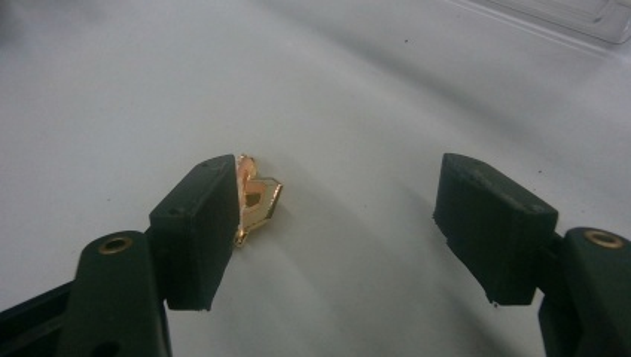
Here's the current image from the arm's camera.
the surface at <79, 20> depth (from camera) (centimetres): 20.6
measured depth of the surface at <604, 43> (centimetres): 13.7
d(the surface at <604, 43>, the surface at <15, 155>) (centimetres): 27.6
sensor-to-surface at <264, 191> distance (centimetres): 11.4
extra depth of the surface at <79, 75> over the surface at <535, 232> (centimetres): 11.2
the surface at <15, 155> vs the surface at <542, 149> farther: surface at <15, 155>
